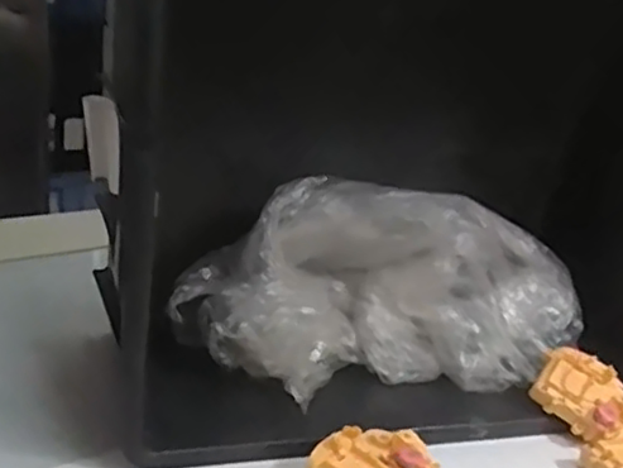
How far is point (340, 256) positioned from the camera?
713mm

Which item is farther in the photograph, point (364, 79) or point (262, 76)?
point (364, 79)

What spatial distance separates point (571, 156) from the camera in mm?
848

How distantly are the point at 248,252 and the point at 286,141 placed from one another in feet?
0.400

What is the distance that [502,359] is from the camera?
720 millimetres

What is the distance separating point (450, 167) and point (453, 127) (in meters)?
0.043

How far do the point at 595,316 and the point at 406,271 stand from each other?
20.0 centimetres

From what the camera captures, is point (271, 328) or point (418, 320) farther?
point (418, 320)

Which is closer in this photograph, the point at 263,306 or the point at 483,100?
the point at 263,306

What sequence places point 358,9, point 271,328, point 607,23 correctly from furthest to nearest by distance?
1. point 607,23
2. point 358,9
3. point 271,328

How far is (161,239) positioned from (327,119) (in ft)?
0.651

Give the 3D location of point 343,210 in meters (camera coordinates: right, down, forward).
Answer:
(0.025, -0.018, 0.687)

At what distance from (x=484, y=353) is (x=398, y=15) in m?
0.312

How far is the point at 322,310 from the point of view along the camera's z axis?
66.7 cm

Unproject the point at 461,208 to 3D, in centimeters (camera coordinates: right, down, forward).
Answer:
(12.6, -1.9, 68.9)

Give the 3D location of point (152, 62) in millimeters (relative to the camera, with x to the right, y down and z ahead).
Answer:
(-97, -102, 472)

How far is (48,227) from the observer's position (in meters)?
0.940

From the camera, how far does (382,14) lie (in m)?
0.720

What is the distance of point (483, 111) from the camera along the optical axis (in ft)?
2.657

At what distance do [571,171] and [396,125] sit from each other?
0.663ft

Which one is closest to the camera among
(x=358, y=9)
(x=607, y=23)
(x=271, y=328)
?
(x=271, y=328)

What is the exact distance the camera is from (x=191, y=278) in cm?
65.6

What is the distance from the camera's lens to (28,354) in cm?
70.1
